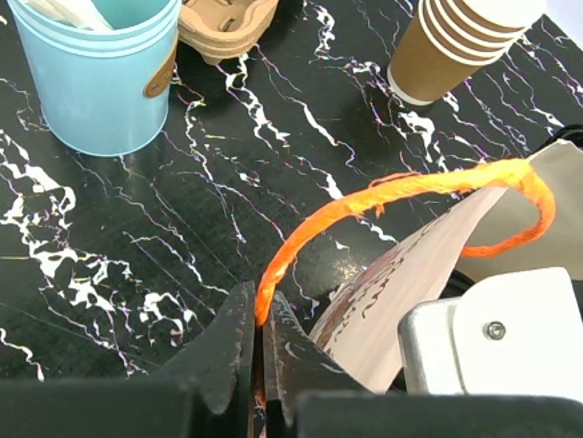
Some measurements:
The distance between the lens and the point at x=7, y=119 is 419 millimeters.
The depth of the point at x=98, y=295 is 393 millimeters.
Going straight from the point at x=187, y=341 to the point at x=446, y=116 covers 502 millimeters.
